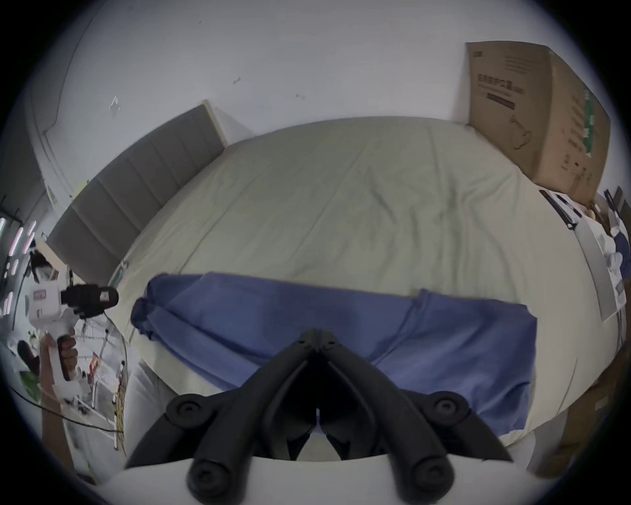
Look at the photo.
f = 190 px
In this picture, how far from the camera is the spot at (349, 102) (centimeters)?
That's 75.1cm.
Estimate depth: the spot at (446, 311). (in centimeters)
About 17.8cm from the camera.
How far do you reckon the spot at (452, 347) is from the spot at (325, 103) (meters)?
roughly 1.097m
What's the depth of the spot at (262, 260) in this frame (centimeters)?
Depth: 30.2cm.
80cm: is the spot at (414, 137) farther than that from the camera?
Nope.
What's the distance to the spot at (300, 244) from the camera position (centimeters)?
Looks like 30.4cm.
